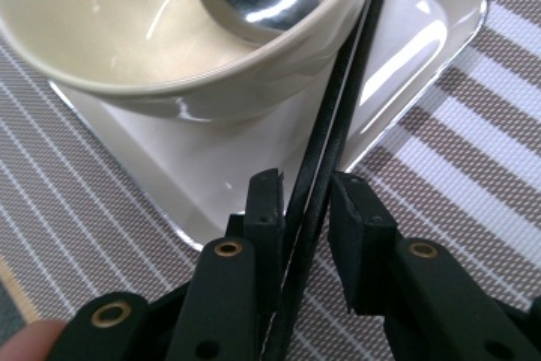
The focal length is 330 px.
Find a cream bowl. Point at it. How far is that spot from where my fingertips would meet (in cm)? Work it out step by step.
Where the fingertips would meet: pixel (303, 201), depth ≈ 11.4 cm
Cream bowl: pixel (145, 53), depth ≈ 14.4 cm
Ahead = object depth - fingertip depth = 14.4 - 11.4 = 3.0 cm
Right of the fingertips ≈ -6.8 cm
Down from the fingertips ≈ -6.4 cm
Distance = √(ahead² + right² + down²) = √(3.0² + (-6.8)² + (-6.4)²) = 9.8 cm
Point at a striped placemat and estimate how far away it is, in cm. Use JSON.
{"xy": [478, 169], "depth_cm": 12.3}
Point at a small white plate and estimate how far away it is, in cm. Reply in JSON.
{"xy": [191, 161], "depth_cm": 14.5}
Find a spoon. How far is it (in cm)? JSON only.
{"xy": [257, 18], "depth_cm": 12.0}
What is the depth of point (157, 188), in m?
0.14
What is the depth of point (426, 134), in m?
0.13
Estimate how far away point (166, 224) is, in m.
0.14
